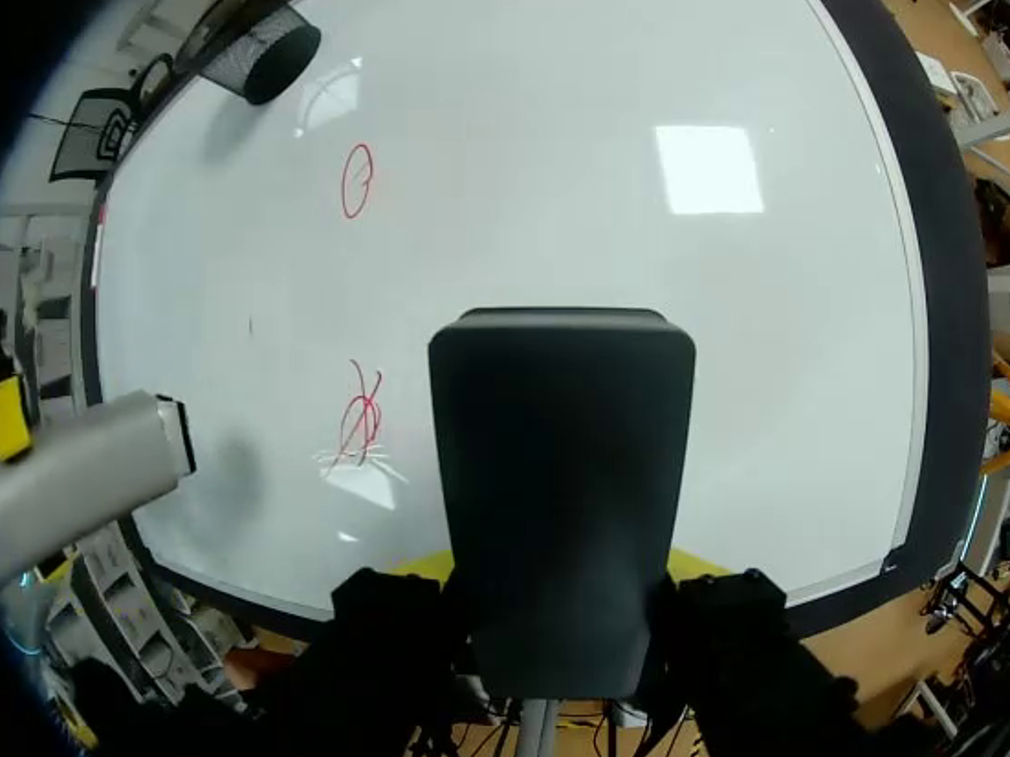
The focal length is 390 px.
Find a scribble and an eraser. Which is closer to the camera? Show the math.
Scribble: at (360, 424), depth ≈ 20.8 cm
Eraser: at (559, 493), depth ≈ 7.8 cm
Depths: 7.8 < 20.8
Closer to the camera: eraser
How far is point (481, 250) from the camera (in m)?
0.182
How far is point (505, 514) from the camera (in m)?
0.080
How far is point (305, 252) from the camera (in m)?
0.190
